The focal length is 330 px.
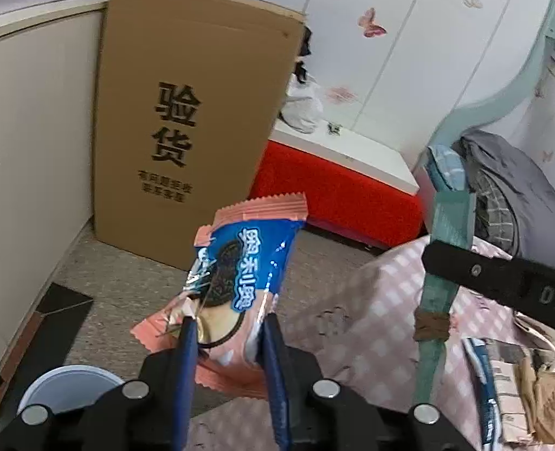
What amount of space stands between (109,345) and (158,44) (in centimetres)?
77.9

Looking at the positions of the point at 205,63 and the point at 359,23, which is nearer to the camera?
the point at 205,63

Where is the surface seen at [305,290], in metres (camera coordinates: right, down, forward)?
(0.108, 0.239, 1.216)

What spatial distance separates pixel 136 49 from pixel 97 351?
2.549 feet

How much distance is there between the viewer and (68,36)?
50.3 centimetres

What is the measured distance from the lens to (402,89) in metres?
1.34

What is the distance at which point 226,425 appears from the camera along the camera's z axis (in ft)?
0.90

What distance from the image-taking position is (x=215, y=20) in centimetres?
59.0

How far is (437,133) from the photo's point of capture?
1440mm

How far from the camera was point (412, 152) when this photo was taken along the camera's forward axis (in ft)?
5.02

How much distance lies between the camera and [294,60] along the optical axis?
25.75 inches

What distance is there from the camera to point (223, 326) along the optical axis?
0.370 ft

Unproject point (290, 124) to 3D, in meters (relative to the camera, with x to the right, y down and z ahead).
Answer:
(0.058, -0.386, 1.244)

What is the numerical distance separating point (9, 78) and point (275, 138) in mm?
917

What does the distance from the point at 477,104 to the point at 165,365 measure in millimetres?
1707

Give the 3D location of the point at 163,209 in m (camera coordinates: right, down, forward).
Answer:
(-0.325, -0.048, 0.923)

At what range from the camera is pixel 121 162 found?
82.6 cm

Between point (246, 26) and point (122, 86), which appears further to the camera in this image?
point (122, 86)

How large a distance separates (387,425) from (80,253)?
1.11m

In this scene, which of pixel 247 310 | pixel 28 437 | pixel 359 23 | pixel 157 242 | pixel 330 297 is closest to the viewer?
pixel 28 437

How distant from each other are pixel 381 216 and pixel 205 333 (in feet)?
4.32

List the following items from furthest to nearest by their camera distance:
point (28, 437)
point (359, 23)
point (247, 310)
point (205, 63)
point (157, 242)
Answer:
point (359, 23)
point (157, 242)
point (205, 63)
point (247, 310)
point (28, 437)

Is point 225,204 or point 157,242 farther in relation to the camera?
point 157,242
